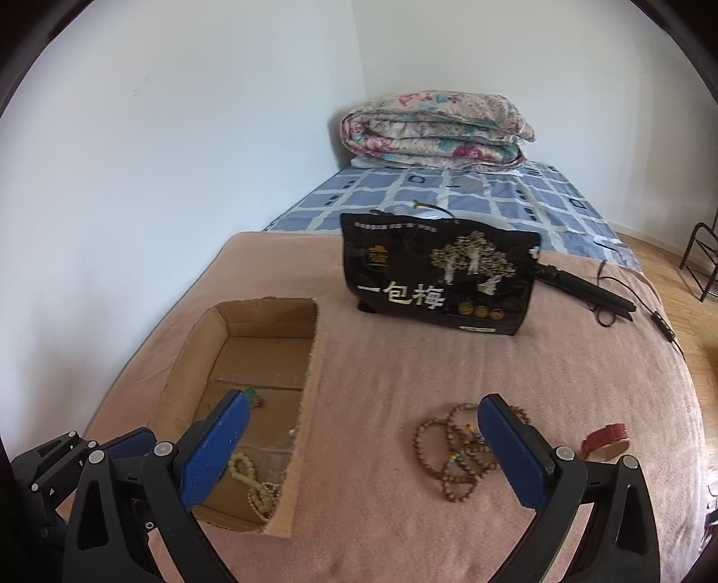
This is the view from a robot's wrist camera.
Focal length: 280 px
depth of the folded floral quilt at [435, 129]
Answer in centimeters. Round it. about 84 centimeters
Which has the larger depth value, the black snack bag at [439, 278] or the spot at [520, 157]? the spot at [520, 157]
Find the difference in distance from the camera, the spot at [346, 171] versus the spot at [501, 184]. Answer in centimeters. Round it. about 23 centimeters
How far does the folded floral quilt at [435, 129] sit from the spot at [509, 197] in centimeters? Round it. about 40 centimeters
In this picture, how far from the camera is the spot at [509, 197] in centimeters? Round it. about 71 centimeters
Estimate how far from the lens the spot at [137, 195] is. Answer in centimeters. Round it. about 34 centimeters
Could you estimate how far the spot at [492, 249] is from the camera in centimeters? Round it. about 27 centimeters
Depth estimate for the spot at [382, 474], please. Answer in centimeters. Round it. about 23 centimeters
